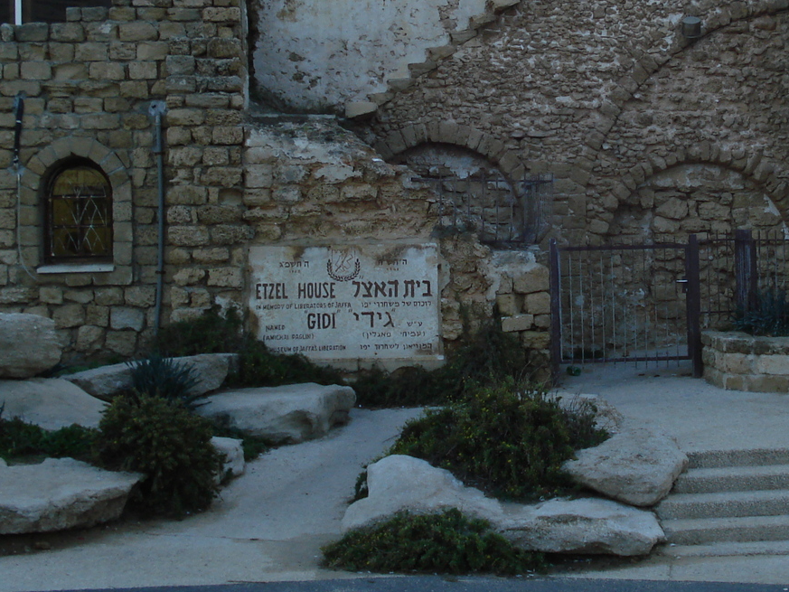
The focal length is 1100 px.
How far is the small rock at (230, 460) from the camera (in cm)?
760.5
